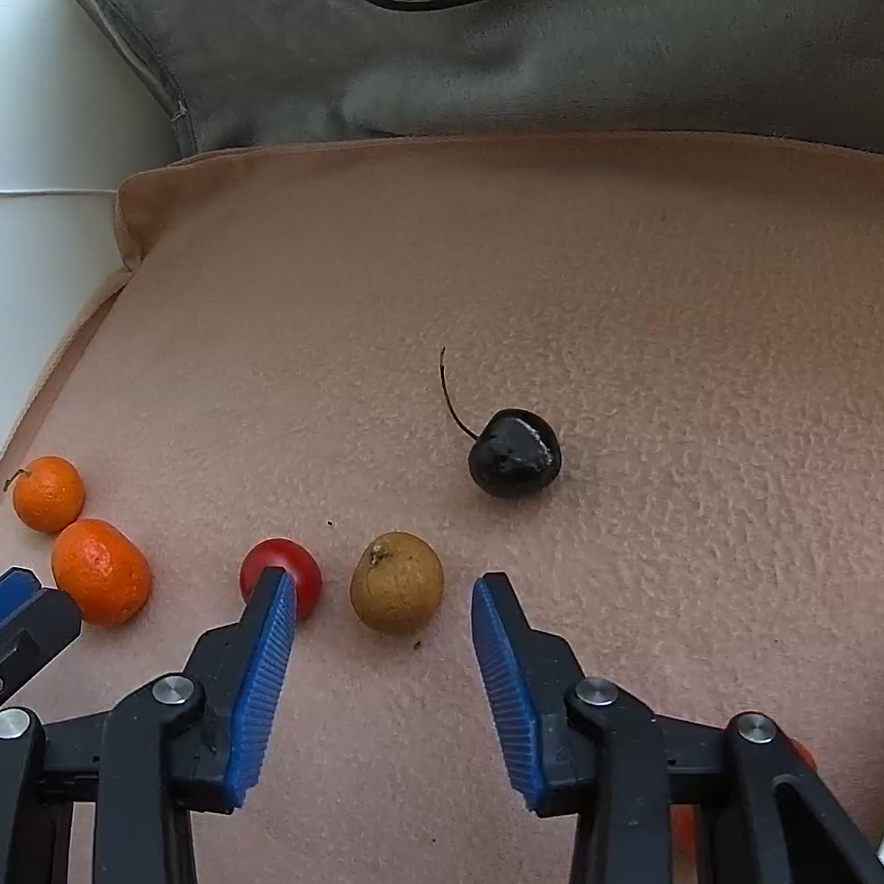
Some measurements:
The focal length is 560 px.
**Which of the red tomato at (278, 552) or the cherry at (517, 453) could be slid left, as the camera sees it, without getting any closer to the other?**
The red tomato.

**If the camera panned left, would the red tomato at (278, 552)'s distance from the centre of the view grow?**
No.

